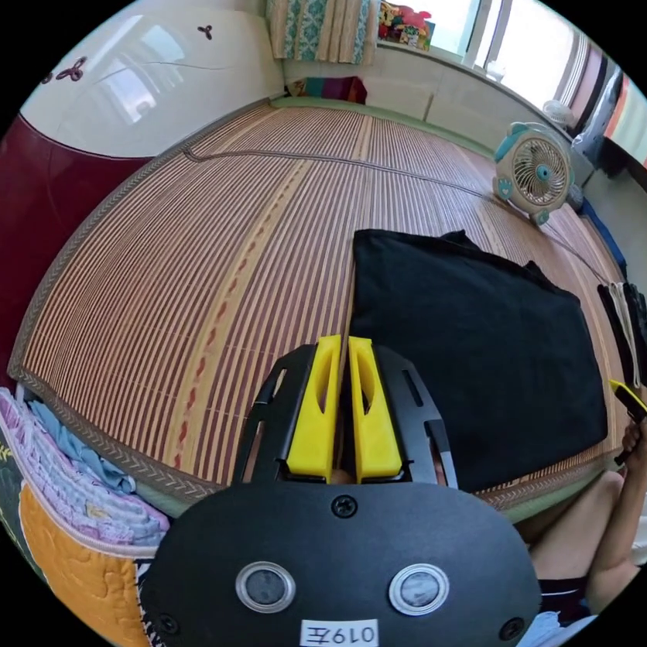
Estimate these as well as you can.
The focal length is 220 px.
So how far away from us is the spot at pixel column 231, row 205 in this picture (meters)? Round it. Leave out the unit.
0.44

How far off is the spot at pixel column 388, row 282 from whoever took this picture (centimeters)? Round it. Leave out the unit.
33

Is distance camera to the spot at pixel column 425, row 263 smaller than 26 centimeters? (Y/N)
N

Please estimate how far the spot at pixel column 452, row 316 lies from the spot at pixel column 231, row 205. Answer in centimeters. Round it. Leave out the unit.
51

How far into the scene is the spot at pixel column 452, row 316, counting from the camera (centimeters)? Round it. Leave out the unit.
31

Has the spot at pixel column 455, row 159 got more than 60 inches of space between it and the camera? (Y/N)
N

